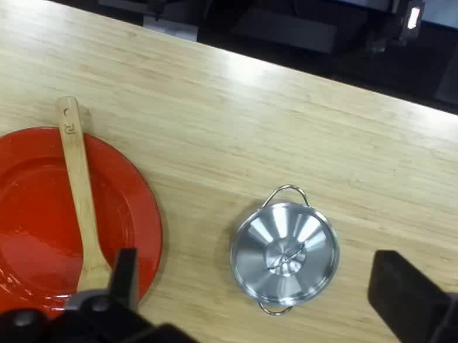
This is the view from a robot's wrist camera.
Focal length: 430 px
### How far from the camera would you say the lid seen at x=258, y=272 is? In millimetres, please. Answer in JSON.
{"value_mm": 484}

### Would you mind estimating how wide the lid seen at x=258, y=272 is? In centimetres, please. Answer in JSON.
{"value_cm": 12.2}

